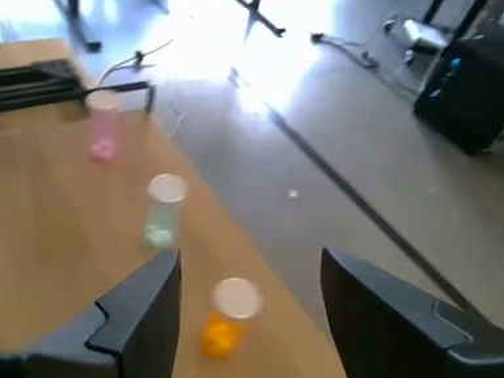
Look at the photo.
Compared with the fingertips, the pink bottle sits off to the side by 0.11 m left.
The axial distance from the jaws to the pink bottle is 0.26 m.
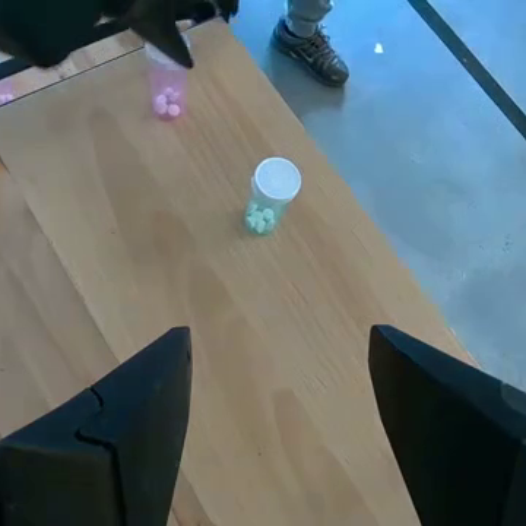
Compared with the fingertips, the pink bottle at (x=167, y=73) sits off to the side by 0.07 m left.
The axial distance from the jaws to the pink bottle at (x=167, y=73) is 0.27 m.
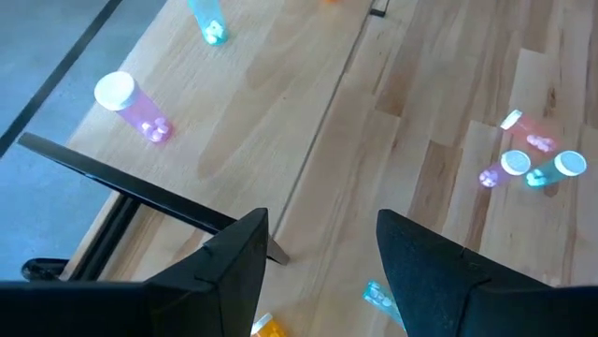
Compared with the fingertips, the pink bottle at (x=121, y=96) sits off to the side by 0.12 m left.
The axial distance from the jaws to the pink bottle at (x=121, y=96) is 0.10 m.
